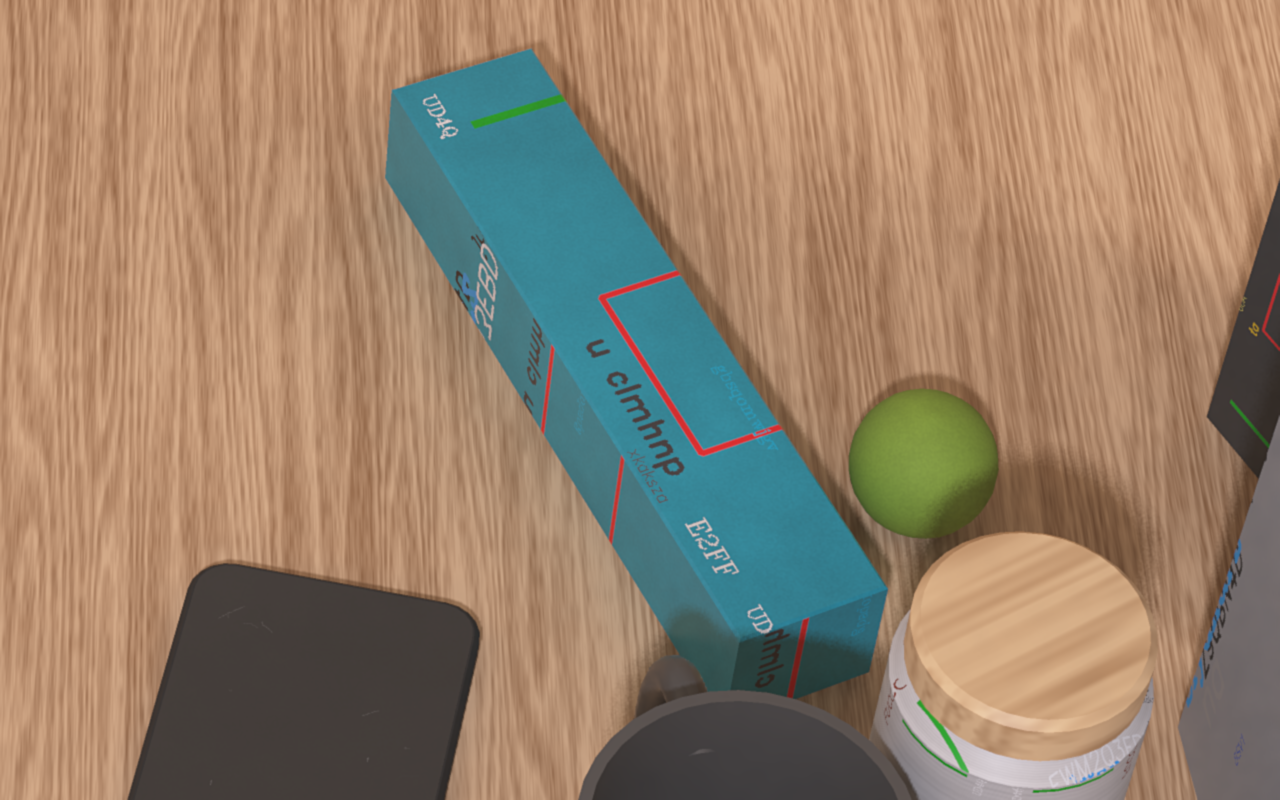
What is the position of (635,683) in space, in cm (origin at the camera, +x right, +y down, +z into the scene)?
(-0.1, 7.3, 112.1)

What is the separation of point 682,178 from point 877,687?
18.2 centimetres

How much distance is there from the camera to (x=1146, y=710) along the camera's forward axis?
0.981 metres

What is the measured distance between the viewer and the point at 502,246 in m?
1.163

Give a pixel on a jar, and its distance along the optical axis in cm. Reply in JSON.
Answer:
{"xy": [1019, 675], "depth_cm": 96.0}

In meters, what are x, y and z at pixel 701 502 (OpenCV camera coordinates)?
(0.016, 0.026, 1.113)

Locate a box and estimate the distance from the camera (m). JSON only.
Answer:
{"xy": [632, 383], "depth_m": 1.136}

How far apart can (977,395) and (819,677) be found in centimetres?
11.5

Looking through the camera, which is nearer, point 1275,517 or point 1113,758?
point 1113,758

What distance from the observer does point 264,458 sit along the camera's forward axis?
45.53 inches

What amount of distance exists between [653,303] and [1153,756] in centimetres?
17.8

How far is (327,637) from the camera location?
111.1 cm

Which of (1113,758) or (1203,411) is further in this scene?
(1203,411)

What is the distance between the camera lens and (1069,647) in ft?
3.172

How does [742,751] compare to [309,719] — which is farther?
[309,719]

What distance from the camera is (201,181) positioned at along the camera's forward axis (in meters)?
1.218

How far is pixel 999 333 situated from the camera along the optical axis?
1210 millimetres

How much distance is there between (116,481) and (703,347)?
159 mm

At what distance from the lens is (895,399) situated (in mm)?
1144
